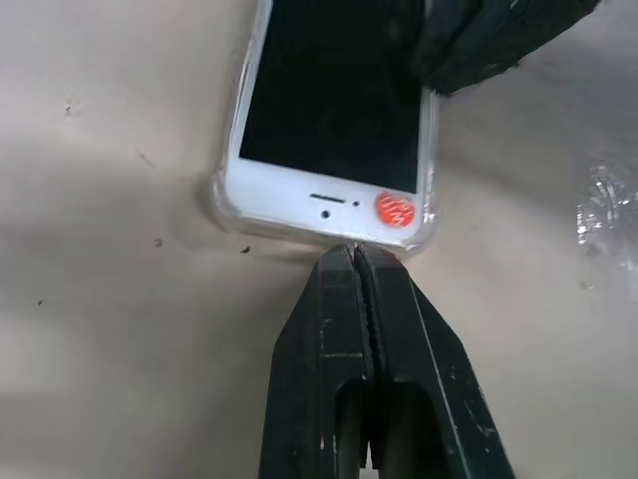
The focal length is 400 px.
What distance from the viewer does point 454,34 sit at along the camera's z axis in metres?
0.10

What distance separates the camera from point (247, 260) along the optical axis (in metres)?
0.10

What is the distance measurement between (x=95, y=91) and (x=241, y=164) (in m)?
0.04

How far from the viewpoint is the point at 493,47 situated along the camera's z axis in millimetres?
97

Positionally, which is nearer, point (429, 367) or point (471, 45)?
point (429, 367)

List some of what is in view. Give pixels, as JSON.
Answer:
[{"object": "clear plastic phone case", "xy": [222, 197]}]

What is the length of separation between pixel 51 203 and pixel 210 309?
1.85 inches

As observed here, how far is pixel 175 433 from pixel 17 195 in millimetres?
68

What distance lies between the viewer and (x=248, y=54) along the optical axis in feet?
0.35

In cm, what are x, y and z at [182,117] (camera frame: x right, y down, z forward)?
(-3.7, -3.4, 10.7)

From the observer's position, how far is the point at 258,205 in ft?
0.33

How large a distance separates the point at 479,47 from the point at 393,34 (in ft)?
0.10

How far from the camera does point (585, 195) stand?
0.13m

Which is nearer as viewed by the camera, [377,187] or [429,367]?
[429,367]

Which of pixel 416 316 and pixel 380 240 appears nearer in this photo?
pixel 416 316

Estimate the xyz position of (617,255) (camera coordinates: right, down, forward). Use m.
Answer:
(0.099, 0.005, 0.128)

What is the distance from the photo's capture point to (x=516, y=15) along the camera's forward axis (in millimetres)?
91

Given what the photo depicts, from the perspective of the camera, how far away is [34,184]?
0.10m
